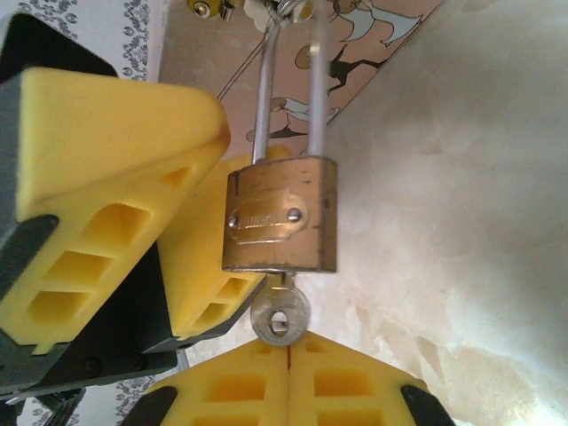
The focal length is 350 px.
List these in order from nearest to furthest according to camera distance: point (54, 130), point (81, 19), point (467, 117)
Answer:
point (54, 130)
point (467, 117)
point (81, 19)

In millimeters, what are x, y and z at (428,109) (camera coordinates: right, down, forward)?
(51, -38, 122)

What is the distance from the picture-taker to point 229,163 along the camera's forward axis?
0.106 m

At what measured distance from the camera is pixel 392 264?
0.450ft

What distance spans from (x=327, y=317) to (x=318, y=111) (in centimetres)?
12.3

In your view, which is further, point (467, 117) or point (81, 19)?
point (81, 19)

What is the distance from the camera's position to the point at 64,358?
0.096 metres

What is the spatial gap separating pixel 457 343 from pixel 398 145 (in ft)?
0.241

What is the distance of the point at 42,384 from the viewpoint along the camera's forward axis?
0.090 meters

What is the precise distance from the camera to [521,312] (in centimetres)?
9.2

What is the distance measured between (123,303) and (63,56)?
0.320ft

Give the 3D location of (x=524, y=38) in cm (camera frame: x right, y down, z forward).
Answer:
(6.4, -4.8, 9.3)

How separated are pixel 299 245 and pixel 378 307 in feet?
0.278

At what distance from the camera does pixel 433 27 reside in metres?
0.120

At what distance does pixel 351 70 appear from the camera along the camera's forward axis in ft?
0.466

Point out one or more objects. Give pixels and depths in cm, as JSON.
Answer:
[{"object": "key", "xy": [280, 318], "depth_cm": 8.5}, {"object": "brass padlock", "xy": [280, 214], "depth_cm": 7.6}]

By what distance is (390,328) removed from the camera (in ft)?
0.449

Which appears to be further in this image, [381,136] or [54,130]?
[381,136]
